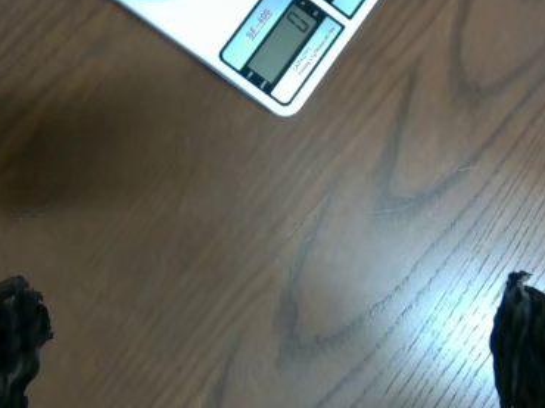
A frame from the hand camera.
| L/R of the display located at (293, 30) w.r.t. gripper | Right. |
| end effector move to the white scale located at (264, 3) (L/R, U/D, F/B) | 0 inches left, then 1 inch up, then 10 inches forward. |
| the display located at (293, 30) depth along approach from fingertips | 9 inches. |
